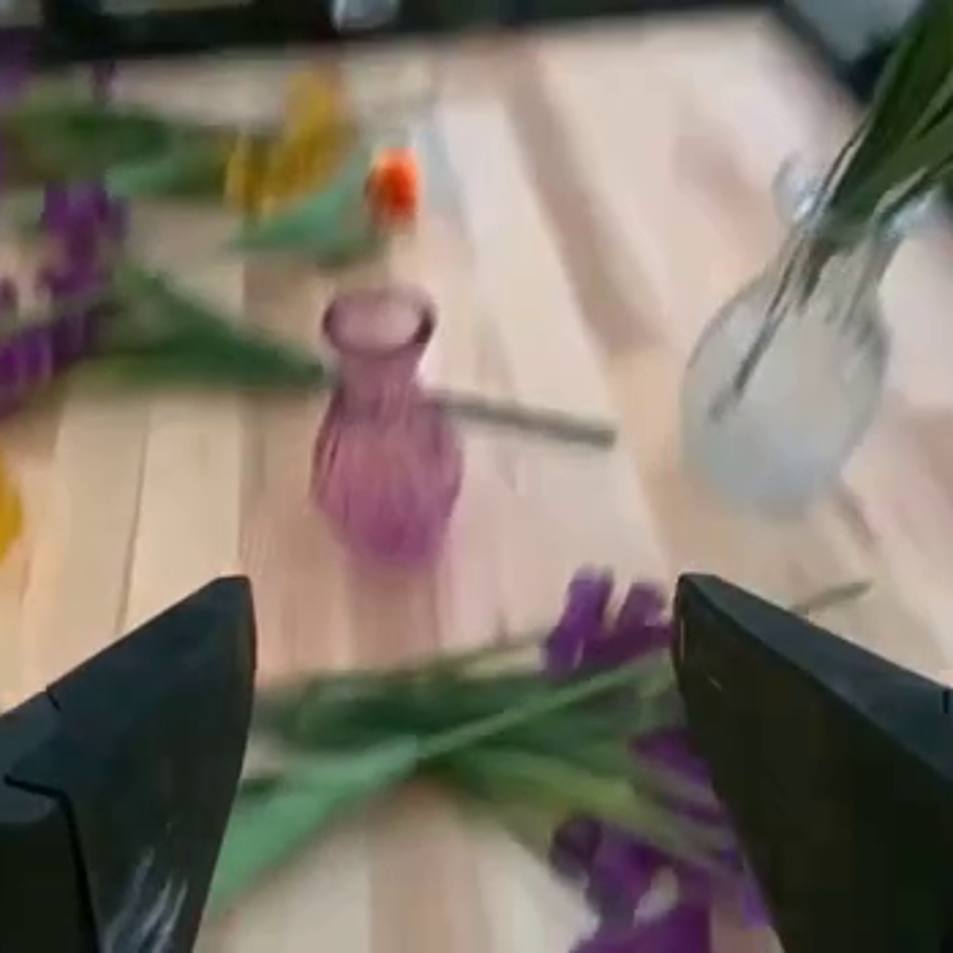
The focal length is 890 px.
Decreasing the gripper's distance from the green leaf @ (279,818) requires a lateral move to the left.
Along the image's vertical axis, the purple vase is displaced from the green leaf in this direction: up.
